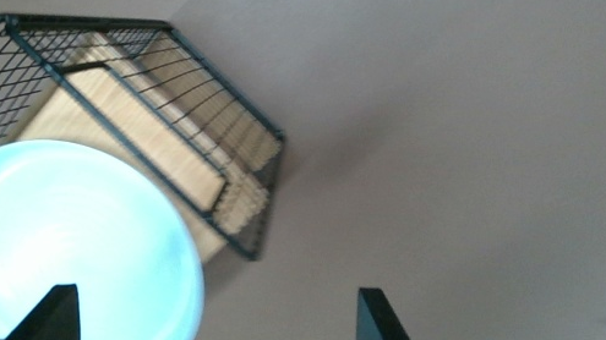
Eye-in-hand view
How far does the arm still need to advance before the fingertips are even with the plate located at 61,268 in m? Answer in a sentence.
That'd be 0.136 m.
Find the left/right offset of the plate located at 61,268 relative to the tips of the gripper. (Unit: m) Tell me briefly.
Looks like 0.112 m left.
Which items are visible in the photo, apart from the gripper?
A dark wire-framed rack or basket with tan panels and a smooth, pale round object are visible on a grey surface.
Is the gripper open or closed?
Open
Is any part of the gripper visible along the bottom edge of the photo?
Yes, dark parts of the gripper are visible along the bottom edge.
